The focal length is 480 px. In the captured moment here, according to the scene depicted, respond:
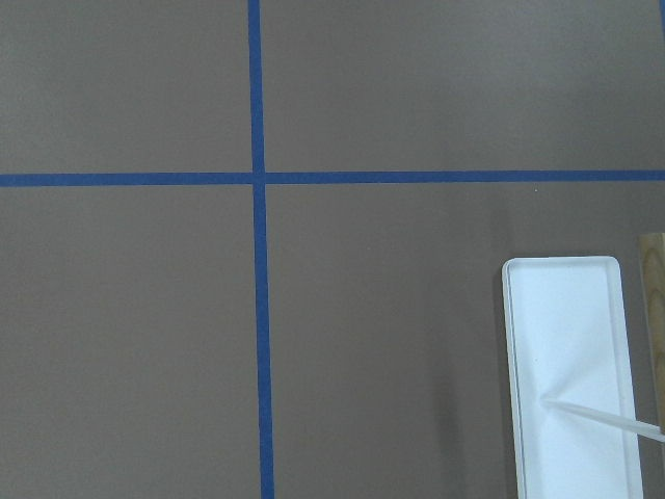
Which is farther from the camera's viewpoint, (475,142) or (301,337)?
(475,142)

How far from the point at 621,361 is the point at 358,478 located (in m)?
0.249

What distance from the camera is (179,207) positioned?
390 mm

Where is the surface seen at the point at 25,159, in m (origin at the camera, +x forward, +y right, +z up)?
(0.379, -0.242, 0.073)

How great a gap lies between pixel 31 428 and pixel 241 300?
0.584 feet

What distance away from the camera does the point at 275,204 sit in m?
0.401

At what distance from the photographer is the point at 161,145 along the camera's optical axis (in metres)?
0.395

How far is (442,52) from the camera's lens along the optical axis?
43.8 cm

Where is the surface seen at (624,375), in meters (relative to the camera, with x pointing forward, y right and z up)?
(0.418, 0.253, -0.107)

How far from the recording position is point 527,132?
1.440 feet

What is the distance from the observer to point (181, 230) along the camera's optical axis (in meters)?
0.388

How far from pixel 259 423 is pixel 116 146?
0.249 meters

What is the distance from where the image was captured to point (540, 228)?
42.9 centimetres

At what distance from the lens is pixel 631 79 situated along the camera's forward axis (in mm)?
460

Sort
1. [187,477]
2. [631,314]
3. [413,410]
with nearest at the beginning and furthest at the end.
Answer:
[187,477] → [413,410] → [631,314]

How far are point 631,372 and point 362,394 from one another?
0.240 metres

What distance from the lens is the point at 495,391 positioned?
404 mm

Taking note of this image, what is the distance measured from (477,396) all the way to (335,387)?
4.72 inches

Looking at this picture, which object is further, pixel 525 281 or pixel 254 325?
pixel 525 281

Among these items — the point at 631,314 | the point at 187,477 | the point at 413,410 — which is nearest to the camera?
the point at 187,477

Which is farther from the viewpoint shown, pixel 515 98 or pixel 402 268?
pixel 515 98

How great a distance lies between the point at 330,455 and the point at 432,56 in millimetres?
354

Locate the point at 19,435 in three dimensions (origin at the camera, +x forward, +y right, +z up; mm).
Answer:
(354, -231, -134)
